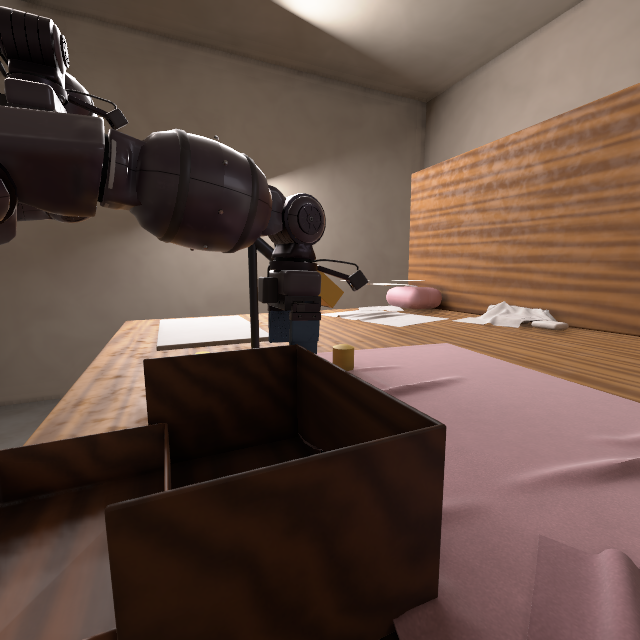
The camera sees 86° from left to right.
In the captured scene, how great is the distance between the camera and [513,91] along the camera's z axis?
270.1cm

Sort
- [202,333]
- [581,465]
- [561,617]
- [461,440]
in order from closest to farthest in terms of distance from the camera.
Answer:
[561,617]
[581,465]
[461,440]
[202,333]

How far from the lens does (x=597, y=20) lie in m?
2.166

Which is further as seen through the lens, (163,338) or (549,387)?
(163,338)

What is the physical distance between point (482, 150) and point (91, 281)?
107.39 inches

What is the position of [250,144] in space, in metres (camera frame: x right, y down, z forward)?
(-0.595, -1.502, 2.904)

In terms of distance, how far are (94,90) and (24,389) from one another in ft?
7.269

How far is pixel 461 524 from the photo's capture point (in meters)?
0.300

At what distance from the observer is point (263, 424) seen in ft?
1.418

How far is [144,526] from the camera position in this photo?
14.2 cm

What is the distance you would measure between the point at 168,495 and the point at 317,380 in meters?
0.244

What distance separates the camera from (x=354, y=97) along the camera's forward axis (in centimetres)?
323.6

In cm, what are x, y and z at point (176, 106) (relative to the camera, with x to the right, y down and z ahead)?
(-111.8, -166.3, 264.4)

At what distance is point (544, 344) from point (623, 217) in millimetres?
568

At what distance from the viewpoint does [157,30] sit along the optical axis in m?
2.489

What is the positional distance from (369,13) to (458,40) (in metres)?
0.778

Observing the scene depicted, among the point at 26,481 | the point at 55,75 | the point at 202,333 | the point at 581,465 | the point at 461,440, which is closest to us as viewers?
the point at 26,481

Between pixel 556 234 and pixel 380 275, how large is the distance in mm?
2270

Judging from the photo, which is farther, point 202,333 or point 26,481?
point 202,333

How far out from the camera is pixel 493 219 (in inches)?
63.77

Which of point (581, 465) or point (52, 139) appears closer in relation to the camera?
point (52, 139)

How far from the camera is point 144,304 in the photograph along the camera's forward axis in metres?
2.727

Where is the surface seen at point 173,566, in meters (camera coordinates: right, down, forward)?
(-0.064, 0.108, 0.149)
